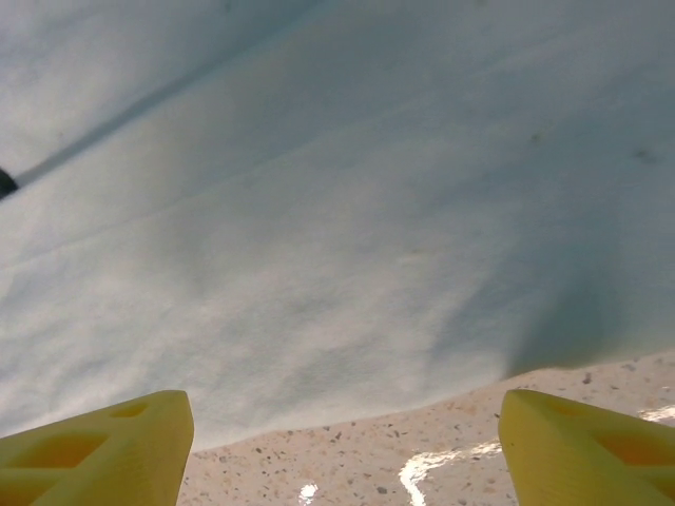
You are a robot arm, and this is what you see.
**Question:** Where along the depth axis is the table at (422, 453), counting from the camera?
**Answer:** It's about 13.6 centimetres away.

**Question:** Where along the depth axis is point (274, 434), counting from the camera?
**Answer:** It's about 14.7 centimetres away.

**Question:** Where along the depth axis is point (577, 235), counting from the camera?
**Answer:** It's about 9.7 centimetres away.

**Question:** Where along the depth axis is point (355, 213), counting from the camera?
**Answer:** It's about 10.6 centimetres away.

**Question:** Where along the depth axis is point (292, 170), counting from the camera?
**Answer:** It's about 10.5 centimetres away.

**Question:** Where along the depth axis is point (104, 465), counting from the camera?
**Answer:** It's about 6.2 centimetres away.

